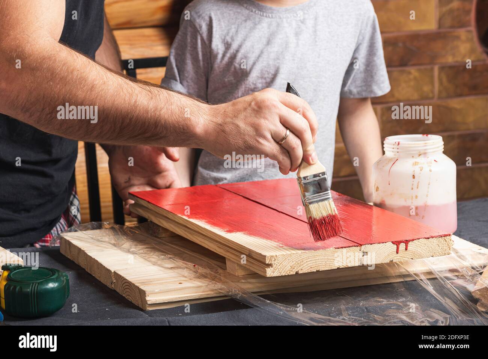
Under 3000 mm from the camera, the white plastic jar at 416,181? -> Yes
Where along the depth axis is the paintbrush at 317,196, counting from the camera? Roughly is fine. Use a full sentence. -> The paintbrush at 317,196 lies at roughly 1123 mm from the camera.
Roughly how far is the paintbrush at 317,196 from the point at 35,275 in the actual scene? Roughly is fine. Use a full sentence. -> distance from the paintbrush at 317,196 to the point at 35,275 is roughly 366 mm
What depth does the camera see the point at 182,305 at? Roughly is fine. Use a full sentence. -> The point at 182,305 sits 1098 mm from the camera.
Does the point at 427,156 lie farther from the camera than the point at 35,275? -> Yes
